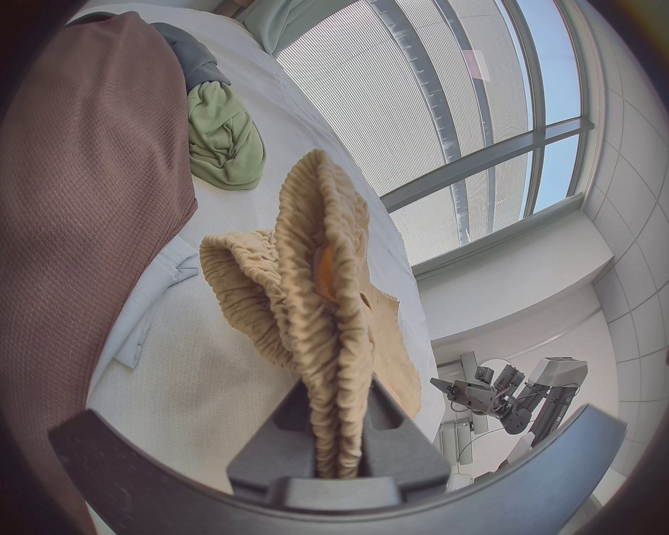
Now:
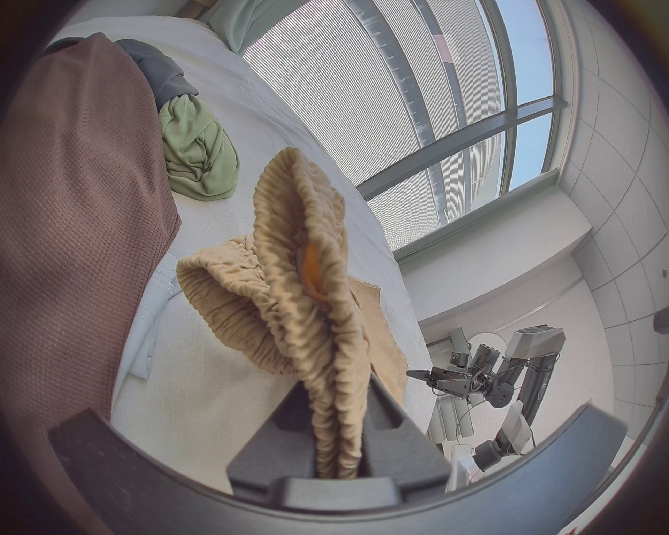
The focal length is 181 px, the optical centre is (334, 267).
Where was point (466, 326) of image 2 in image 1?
[478, 350]
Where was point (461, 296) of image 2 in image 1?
[476, 319]
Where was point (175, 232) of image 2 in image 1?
[189, 215]
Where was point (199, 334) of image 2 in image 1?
[200, 328]
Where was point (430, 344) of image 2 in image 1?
[440, 365]
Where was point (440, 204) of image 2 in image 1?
[463, 222]
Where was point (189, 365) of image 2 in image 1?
[182, 361]
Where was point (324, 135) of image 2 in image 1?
[351, 144]
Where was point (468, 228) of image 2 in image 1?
[489, 249]
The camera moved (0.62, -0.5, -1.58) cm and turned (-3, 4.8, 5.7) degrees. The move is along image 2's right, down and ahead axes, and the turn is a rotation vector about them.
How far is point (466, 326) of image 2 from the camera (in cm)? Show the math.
In image 1: (478, 350)
Lens distortion: too large to triangulate
Estimated depth: about 210.0 cm
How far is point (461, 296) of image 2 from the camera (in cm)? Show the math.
In image 1: (476, 319)
Lens distortion: too large to triangulate
Estimated depth: about 173.4 cm
